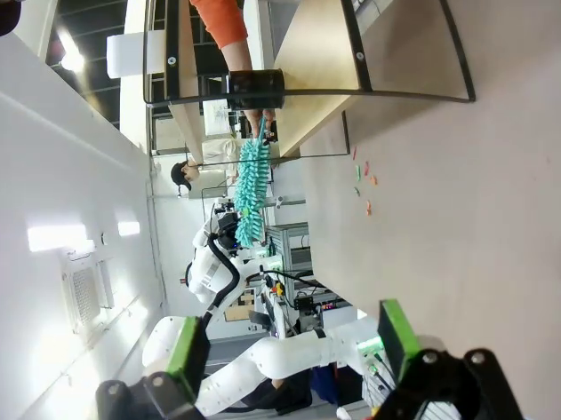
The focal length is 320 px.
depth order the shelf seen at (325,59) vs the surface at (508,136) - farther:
The shelf seen at (325,59).
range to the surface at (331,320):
8.7 ft.
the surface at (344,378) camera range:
8.0 ft.
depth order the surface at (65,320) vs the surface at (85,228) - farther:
The surface at (85,228).
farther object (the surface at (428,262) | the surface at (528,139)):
The surface at (428,262).
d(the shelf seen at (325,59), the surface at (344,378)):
8.8 ft.
